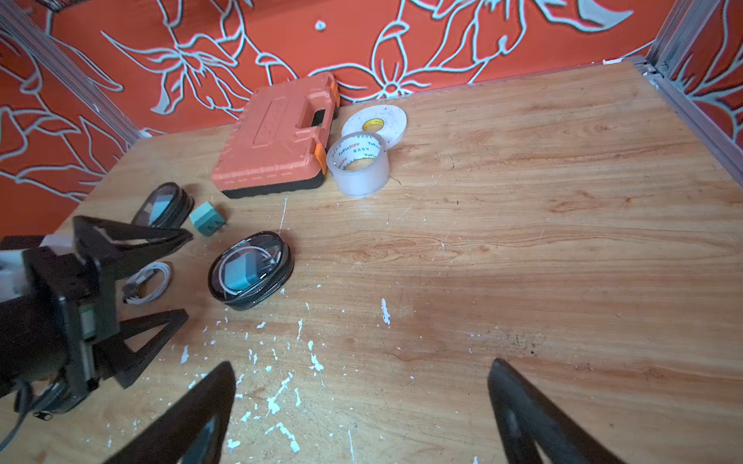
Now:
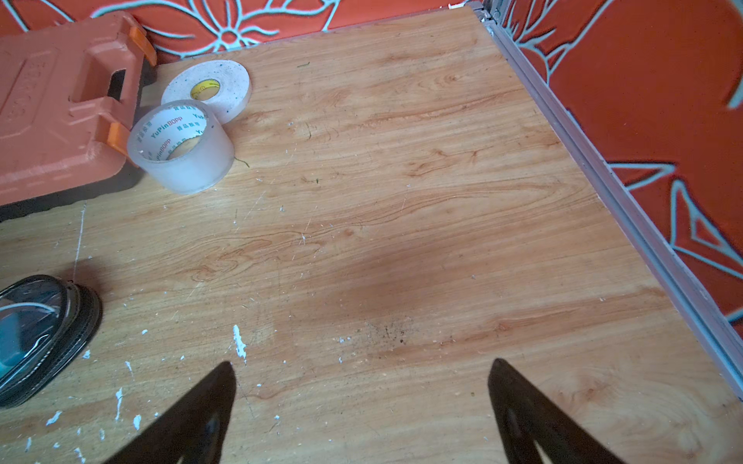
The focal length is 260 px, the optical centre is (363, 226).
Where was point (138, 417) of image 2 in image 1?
[311, 342]
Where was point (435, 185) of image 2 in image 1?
[577, 222]
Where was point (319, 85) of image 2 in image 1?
[464, 127]
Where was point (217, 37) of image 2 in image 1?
[382, 88]
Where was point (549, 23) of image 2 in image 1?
[739, 77]
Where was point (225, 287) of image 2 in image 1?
[377, 269]
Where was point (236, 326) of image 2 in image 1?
[383, 299]
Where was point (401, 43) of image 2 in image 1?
[547, 94]
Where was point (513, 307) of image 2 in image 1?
[671, 357]
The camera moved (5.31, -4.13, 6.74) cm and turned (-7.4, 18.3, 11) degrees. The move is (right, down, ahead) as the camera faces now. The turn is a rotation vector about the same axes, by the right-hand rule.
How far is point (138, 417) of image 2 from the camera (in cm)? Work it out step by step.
Same point in image 1: (311, 342)
Lens distortion: small, but non-square pixels can throw off triangulation
Depth by eye ≈ 21.1 cm
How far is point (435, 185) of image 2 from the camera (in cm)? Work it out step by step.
Same point in image 1: (577, 222)
Lens distortion: small
Corrected for the turn = (577, 222) rotated by (7.4, -18.3, -11) degrees = (460, 164)
Shift in x = 460 - 435 = 25 px
Pixels from centre = 460 - 363 = 97 px
Depth = (focal length × move right - pixels from centre × move ahead) / shift = (260 × 5.31 - 97 × 6.74) / 25 = (1380.6 - 653.78) / 25 = 726.82 / 25 = 29.1 cm
